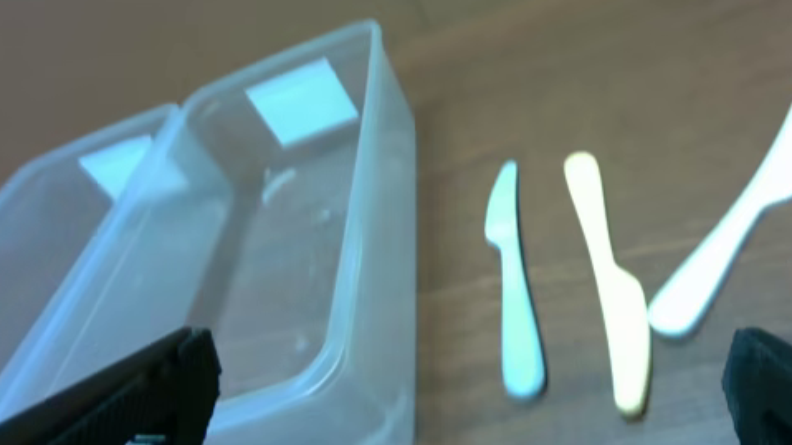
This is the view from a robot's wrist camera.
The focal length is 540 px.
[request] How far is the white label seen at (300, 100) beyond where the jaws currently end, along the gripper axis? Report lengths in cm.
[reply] About 38.0 cm.
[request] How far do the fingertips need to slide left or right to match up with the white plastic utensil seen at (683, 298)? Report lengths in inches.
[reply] Right by 4.4 in.
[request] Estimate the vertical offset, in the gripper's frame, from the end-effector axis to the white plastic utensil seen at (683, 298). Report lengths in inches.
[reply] Down by 4.1 in.
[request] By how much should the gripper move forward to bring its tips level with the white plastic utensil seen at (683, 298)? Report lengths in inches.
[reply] About 5.8 in.
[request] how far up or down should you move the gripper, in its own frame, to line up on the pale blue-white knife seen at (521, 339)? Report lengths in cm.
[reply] Down by 13.6 cm.
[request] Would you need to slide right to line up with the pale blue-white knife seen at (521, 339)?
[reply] Yes.
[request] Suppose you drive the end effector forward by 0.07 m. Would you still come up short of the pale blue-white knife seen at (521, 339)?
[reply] Yes.
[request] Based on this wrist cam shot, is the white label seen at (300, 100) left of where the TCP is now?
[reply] Yes.
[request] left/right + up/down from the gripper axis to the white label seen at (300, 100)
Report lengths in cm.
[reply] Left by 14.6 cm, then down by 7.6 cm.
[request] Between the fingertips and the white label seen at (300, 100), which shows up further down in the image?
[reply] The fingertips.
